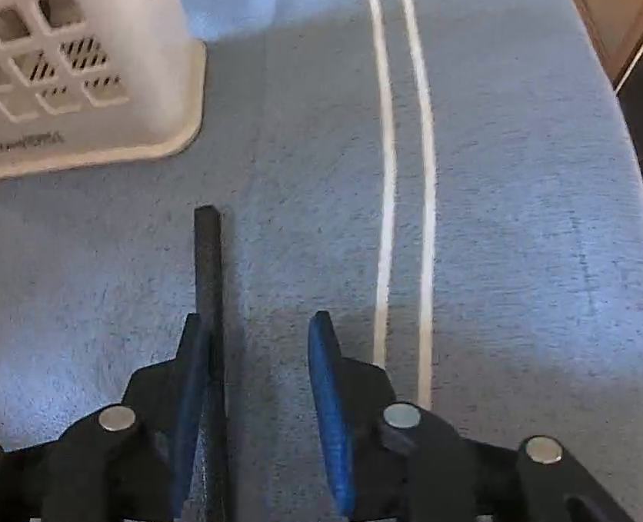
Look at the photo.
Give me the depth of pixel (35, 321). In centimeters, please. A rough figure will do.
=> Around 14 centimeters
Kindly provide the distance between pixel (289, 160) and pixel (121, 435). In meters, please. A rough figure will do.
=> Around 0.11 meters
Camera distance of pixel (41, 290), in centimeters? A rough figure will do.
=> Around 15 centimeters
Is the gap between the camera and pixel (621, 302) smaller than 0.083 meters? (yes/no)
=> No
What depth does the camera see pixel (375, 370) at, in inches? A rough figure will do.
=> Around 4 inches
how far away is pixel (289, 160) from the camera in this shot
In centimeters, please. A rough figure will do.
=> Around 16 centimeters
